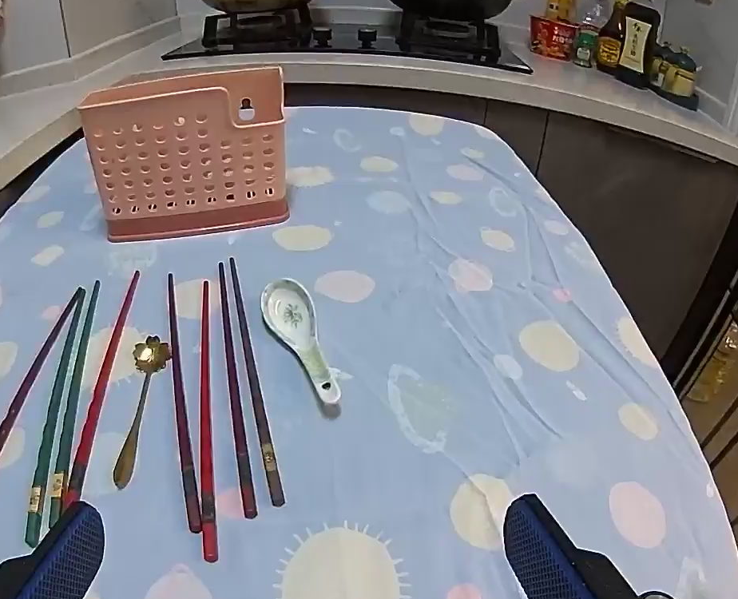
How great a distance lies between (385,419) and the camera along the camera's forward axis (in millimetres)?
308

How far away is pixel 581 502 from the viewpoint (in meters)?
0.267

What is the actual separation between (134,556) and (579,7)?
1548 millimetres

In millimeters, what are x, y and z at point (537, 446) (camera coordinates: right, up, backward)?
(111, -91, -298)

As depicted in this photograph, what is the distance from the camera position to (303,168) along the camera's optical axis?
585 millimetres

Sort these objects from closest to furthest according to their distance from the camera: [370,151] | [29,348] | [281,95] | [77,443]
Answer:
[77,443] < [29,348] < [281,95] < [370,151]

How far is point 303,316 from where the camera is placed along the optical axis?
369 millimetres

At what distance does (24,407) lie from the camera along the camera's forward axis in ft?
0.932

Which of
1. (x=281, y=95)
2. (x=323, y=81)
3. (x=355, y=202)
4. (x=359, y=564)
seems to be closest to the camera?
(x=359, y=564)

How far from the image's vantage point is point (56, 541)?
0.074 meters

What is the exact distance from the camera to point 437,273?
0.433 m

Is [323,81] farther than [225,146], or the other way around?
[323,81]

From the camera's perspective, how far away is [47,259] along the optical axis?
1.375ft

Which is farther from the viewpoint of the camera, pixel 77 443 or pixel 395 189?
pixel 395 189

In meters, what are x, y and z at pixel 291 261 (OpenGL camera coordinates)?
(-0.068, 0.034, -0.431)

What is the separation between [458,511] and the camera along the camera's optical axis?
0.259 meters

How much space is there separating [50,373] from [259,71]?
1.084 ft

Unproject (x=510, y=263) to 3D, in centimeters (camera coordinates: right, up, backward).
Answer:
(13.5, 3.7, -45.9)

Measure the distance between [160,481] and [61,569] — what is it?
0.660 ft

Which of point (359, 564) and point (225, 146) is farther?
point (225, 146)

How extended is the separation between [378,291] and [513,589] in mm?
252

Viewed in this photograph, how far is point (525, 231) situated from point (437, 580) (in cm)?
38.2

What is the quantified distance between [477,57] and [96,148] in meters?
0.820
